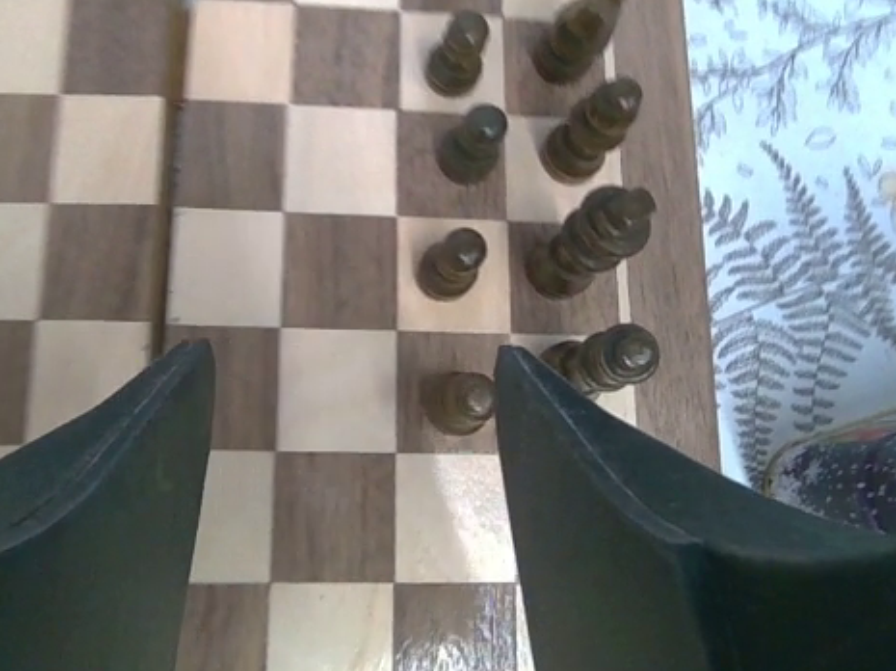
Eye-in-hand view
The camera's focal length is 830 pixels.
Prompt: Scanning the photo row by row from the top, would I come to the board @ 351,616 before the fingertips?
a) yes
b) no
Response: b

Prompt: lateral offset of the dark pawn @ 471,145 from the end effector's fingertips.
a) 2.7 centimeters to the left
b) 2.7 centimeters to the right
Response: b

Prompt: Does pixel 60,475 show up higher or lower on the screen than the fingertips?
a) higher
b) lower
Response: b

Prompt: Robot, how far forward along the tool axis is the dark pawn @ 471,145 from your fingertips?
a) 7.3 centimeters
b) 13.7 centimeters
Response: a

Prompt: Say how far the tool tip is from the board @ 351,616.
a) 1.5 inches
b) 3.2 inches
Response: b

